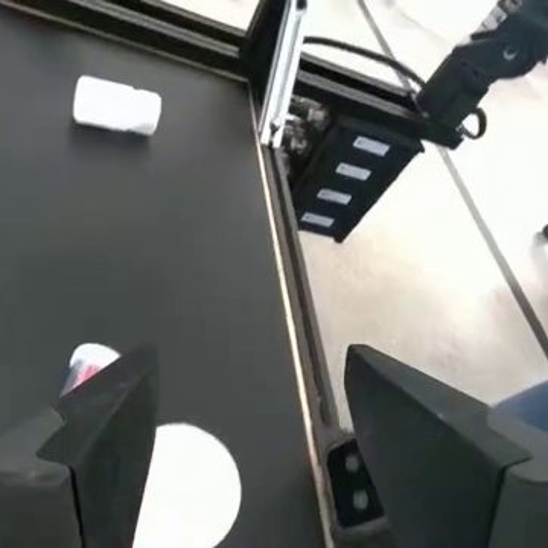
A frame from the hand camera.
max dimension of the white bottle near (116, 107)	6 centimetres.
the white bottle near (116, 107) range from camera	38 centimetres.
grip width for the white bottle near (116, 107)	4 centimetres.
